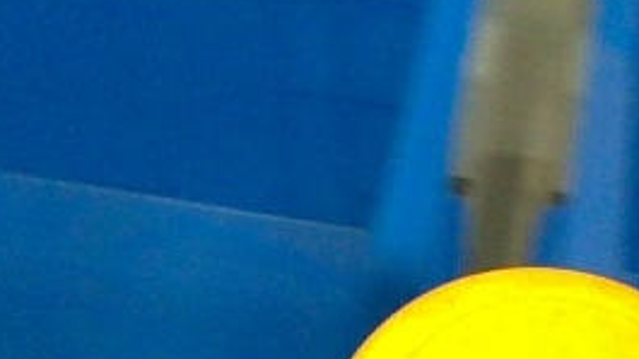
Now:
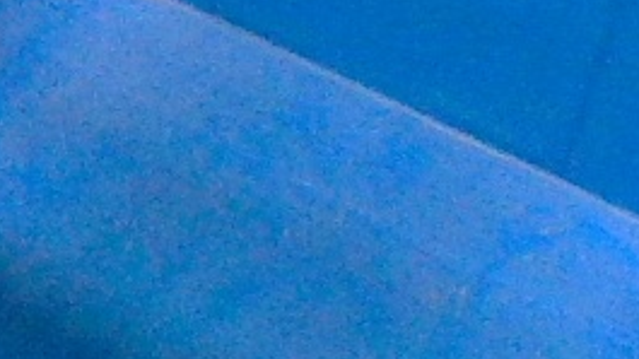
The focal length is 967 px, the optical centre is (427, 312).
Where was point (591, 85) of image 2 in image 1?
[141, 127]
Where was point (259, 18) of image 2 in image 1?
out of view
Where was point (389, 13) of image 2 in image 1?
[3, 118]
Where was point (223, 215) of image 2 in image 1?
out of view
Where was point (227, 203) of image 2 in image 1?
out of view
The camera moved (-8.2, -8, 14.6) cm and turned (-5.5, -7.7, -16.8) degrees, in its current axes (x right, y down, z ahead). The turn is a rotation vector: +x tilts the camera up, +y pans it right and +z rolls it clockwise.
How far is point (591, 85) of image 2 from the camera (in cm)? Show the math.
Same point in image 1: (141, 127)
Lens distortion: small
With the camera's turn undone = (141, 127) rotated by (5.5, 7.7, 16.8) degrees = (349, -21)
Disparity in x = 349 - 591 = -242 px
Pixels from centre = 349 - 427 = -78 px
Depth = (focal length * move right - pixels from centre * move ahead) / disparity = (967 * (-8.2) - (-78) * 14.6) / (-242) = (-7929.4 - (-1138.8)) / (-242) = -6790.6 / (-242) = 28.1 cm
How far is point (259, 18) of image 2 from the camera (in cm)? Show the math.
Same point in image 1: out of view, so can't triangulate
Depth ≈ 32.7 cm
